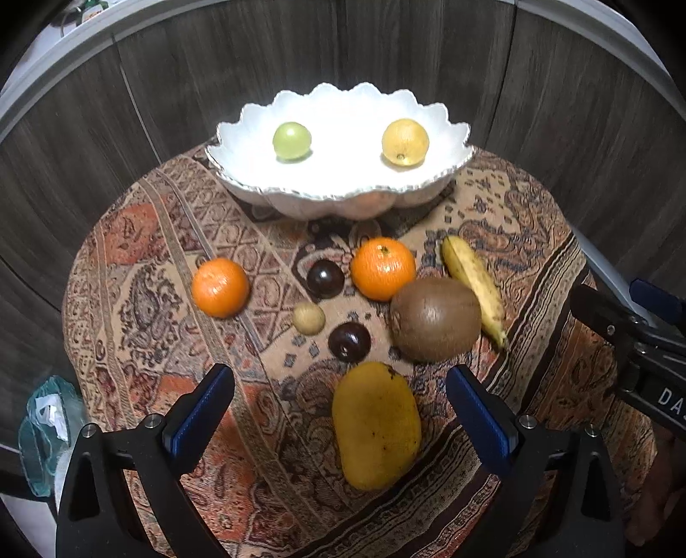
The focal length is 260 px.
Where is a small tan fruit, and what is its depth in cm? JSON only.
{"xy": [309, 318], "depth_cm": 17.6}
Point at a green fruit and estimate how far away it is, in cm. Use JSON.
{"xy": [292, 141], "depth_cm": 25.6}
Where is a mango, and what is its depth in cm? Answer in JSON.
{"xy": [376, 432], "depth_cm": 12.2}
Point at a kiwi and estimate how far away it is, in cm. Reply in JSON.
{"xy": [435, 319], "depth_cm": 14.3}
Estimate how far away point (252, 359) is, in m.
0.18
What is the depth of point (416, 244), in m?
0.23
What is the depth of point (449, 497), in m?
0.12
